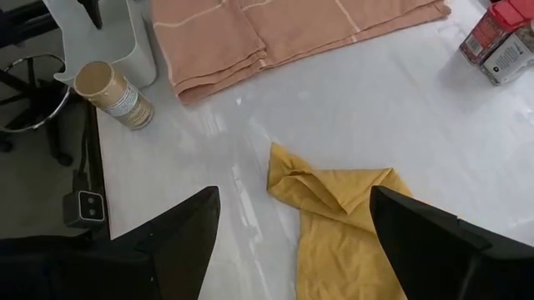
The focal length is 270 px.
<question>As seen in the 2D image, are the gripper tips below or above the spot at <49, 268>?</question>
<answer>The gripper tips appear above the spot at <49, 268> in the 2D image.</answer>
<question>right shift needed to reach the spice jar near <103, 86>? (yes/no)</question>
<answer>no</answer>
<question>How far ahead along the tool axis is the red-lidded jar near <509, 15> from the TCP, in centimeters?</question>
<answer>Approximately 30.9 cm.</answer>
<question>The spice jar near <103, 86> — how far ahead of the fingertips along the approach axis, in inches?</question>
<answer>I'd say 10.7 in.</answer>
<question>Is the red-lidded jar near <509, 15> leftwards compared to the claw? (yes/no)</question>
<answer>no</answer>
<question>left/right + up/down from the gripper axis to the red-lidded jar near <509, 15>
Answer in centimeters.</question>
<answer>You'd move 30.8 cm right and 10.0 cm up.</answer>
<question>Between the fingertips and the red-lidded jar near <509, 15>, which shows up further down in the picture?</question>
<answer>In the picture, the fingertips appear further down.</answer>
